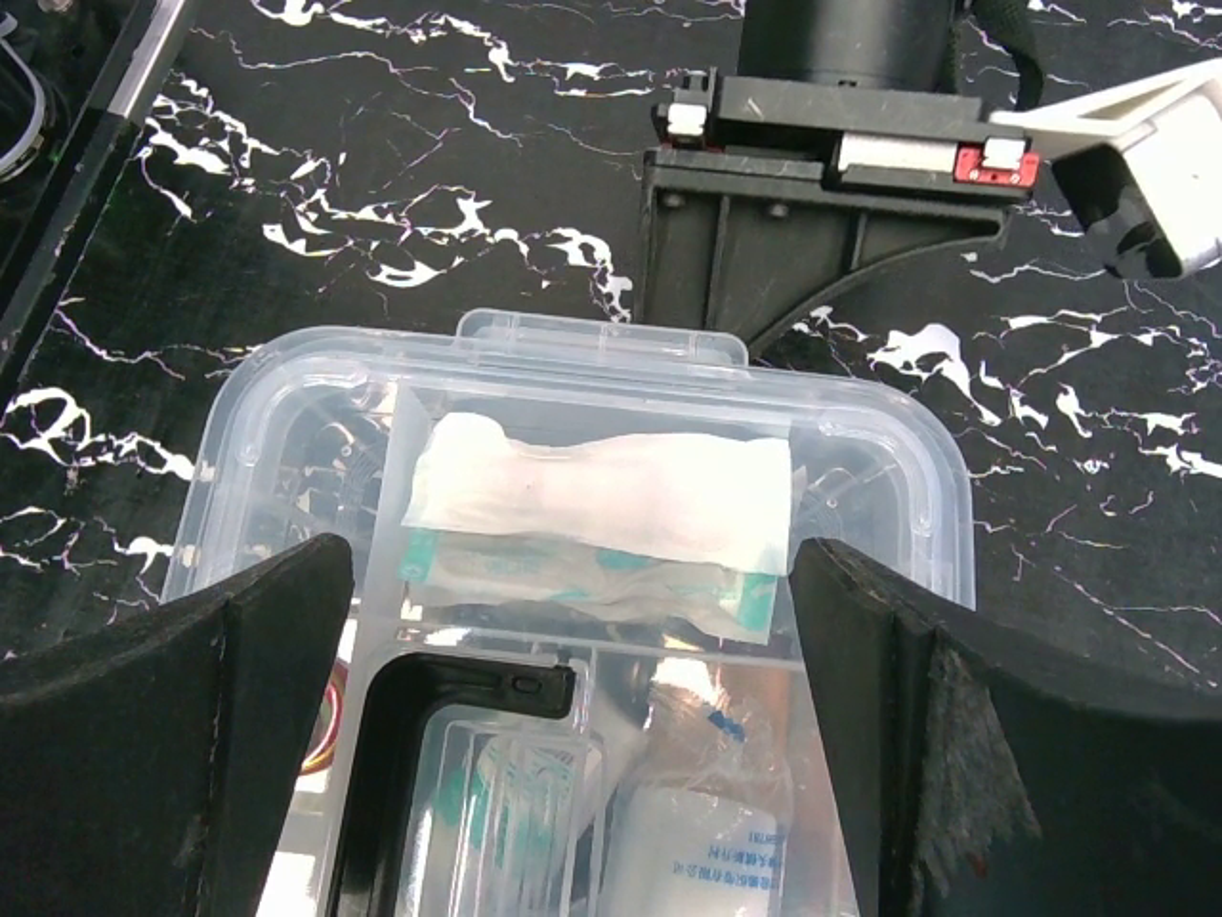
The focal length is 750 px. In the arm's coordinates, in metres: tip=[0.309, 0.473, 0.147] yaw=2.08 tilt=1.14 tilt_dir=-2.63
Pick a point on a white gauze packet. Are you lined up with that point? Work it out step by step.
White gauze packet: pixel (602, 495)
Going straight down, the gripper lands at: (573, 559)
Error right in the image ≈ 0.006 m
Error up in the image ≈ 0.014 m
Image right, in the arm's axes = (cos(yaw), sin(yaw)) = (cos(2.08), sin(2.08)) = (-0.487, 0.873)
Image up, in the arm's axes = (-sin(yaw), cos(yaw)) = (-0.873, -0.487)
Move = error right × image right + error up × image up = 0.006 × (-0.487, 0.873) + 0.014 × (-0.873, -0.487) = (-0.015, -0.002) m
New position = tip + move = (0.309, 0.473) + (-0.015, -0.002) = (0.294, 0.471) m
Distance to move = √((-0.015)² + (-0.002)²) = 0.015 m
Lined up (within 0.02 m)? 0.015 < 0.02, so yes
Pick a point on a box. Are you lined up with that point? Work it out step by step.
Box: pixel (898, 440)
Going straight down, the gripper lands at: (573, 559)
Error right in the image ≈ 0.071 m
Error up in the image ≈ 0.025 m
Image right, in the arm's axes = (cos(yaw), sin(yaw)) = (cos(2.08), sin(2.08)) = (-0.487, 0.873)
Image up, in the arm's axes = (-sin(yaw), cos(yaw)) = (-0.873, -0.487)
Move = error right × image right + error up × image up = 0.071 × (-0.487, 0.873) + 0.025 × (-0.873, -0.487) = (-0.056, 0.050) m
New position = tip + move = (0.309, 0.473) + (-0.056, 0.050) = (0.253, 0.523) m
Distance to move = √((-0.056)² + 0.050²) = 0.075 m
Lined up (within 0.02 m)? 0.075 ≥ 0.02, so no
